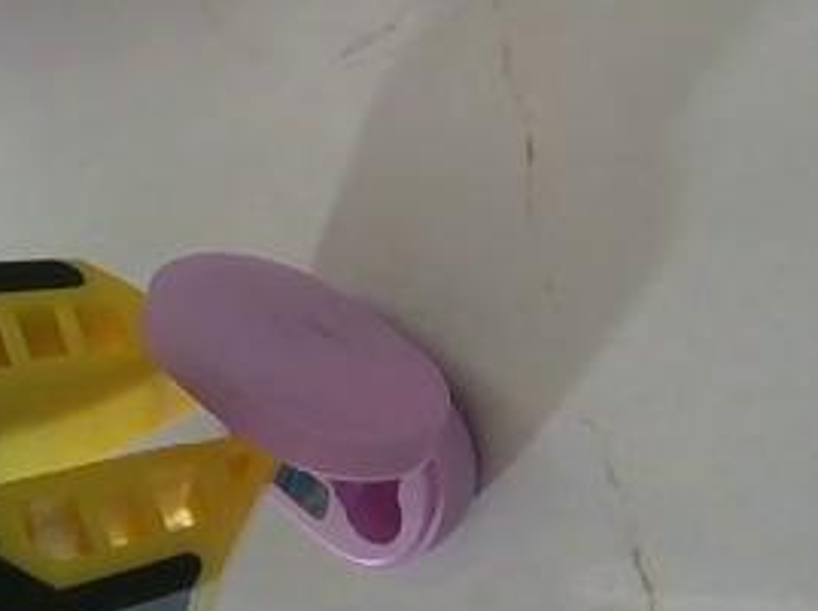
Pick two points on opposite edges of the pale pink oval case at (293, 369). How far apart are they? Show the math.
Real size ~ 6.8 cm
Edge pixels: (184, 260), (450, 526)
Apparent size = sqrt((450 - 184)**2 + (526 - 260)**2) = 376 px
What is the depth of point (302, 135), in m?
0.24
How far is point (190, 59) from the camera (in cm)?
25.4
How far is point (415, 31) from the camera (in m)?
0.21
